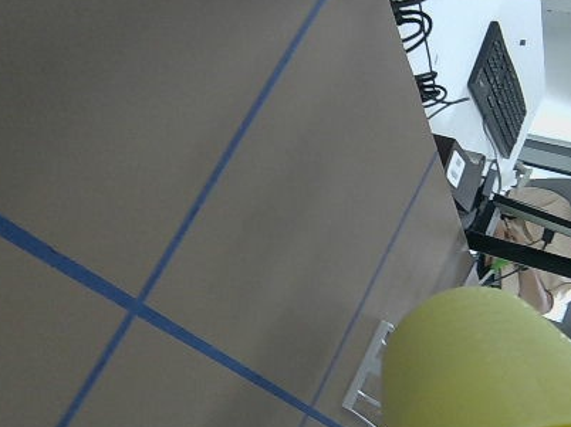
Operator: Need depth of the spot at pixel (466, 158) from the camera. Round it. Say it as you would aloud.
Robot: one hundred seventeen centimetres
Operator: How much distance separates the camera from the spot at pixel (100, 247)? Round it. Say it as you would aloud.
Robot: forty-five centimetres
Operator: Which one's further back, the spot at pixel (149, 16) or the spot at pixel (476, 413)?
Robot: the spot at pixel (149, 16)
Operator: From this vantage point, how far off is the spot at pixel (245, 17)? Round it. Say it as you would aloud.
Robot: fifty centimetres
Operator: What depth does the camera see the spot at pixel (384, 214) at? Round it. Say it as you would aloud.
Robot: eighty-four centimetres
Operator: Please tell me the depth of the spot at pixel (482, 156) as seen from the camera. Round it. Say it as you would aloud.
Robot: one hundred thirty-two centimetres
